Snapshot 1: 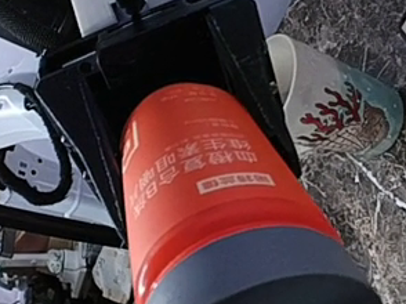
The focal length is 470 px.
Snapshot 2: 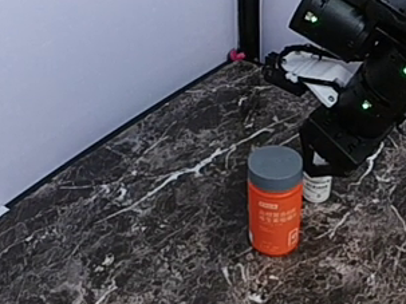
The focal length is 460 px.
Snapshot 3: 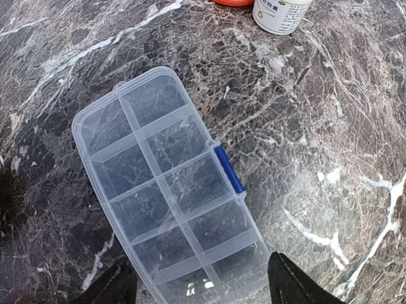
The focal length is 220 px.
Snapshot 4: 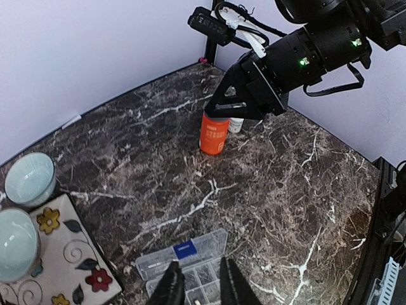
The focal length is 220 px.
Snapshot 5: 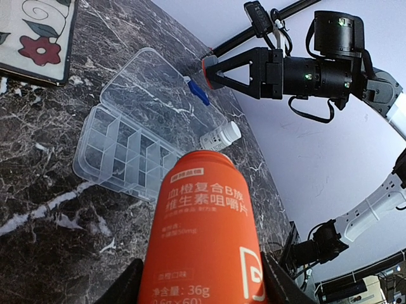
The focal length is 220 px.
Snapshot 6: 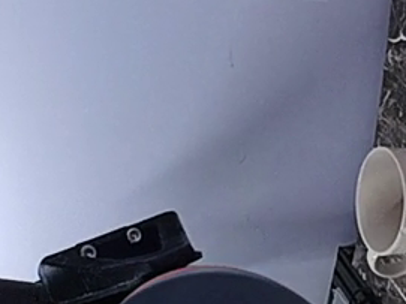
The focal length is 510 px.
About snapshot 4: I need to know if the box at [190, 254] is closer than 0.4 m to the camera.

Yes

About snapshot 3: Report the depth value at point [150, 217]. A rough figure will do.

0.12 m

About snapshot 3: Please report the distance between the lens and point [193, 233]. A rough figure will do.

0.12 m

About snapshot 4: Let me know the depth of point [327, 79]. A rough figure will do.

0.56 m

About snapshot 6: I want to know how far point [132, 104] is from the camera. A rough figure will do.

0.71 m

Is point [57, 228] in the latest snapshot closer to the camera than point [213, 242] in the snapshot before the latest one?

No

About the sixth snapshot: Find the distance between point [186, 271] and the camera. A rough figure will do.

0.08 m

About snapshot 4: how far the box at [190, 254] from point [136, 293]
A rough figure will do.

0.12 m

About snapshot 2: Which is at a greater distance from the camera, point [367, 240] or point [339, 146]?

Point [367, 240]

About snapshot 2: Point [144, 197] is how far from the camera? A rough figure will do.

0.56 m

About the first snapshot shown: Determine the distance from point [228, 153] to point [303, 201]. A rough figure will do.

0.02 m

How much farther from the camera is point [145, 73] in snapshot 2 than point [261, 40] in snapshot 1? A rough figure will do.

0.54 m

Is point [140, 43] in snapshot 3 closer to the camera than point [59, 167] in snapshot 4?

Yes

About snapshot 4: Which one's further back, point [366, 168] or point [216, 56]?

Point [216, 56]

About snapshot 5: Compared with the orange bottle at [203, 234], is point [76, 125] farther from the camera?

Yes

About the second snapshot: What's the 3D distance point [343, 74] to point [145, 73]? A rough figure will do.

0.38 m

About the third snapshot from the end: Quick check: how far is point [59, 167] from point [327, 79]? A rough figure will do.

0.75 m

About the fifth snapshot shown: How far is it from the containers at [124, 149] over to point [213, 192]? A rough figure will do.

0.13 m

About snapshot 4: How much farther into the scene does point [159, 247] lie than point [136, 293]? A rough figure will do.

0.05 m

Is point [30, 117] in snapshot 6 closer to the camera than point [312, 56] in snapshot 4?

No

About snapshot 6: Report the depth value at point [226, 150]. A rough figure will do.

0.75 m

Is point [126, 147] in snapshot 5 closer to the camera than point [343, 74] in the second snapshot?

Yes

